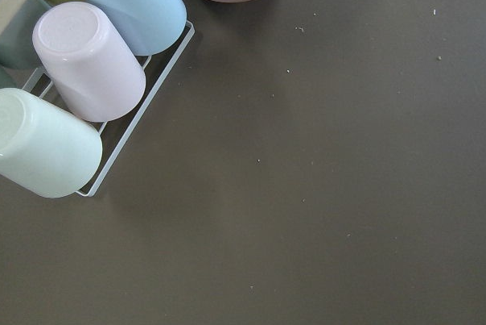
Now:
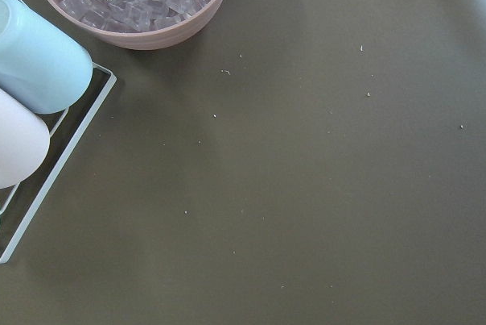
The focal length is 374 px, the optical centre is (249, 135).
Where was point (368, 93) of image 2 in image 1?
[439, 57]
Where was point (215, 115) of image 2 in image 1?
[288, 71]
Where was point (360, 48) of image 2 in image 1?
[433, 12]
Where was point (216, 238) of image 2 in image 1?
[286, 186]
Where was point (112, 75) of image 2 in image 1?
[192, 27]
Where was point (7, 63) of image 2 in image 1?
[124, 0]
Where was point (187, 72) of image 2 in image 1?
[262, 28]
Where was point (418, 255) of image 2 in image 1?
[481, 215]
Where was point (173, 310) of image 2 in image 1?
[245, 249]
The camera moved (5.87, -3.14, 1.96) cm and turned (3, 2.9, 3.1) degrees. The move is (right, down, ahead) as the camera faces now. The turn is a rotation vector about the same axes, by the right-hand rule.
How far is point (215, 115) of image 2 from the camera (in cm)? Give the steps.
Match in image 1: (288, 71)
Lens distortion: small
Without the rotation = (288, 71) rotated by (-3, -2.9, -3.1) degrees = (266, 90)
Shift in x = 266 - 215 = 51 px
Pixels from centre = 266 - 249 = 17 px
Depth = (focal length * move right - pixels from centre * move ahead) / shift = (374 * 5.87 - 17 * 1.96) / 51 = (2195.38 - 33.32) / 51 = 2162.06 / 51 = 42.4 cm
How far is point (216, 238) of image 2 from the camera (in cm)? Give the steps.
Match in image 1: (286, 186)
Lens distortion: small
Without the rotation = (286, 186) rotated by (-3, -2.9, -3.1) degrees = (270, 204)
Shift in x = 270 - 216 = 54 px
Pixels from centre = 270 - 249 = 21 px
Depth = (focal length * move right - pixels from centre * move ahead) / shift = (374 * 5.87 - 21 * 1.96) / 54 = (2195.38 - 41.16) / 54 = 2154.22 / 54 = 39.9 cm
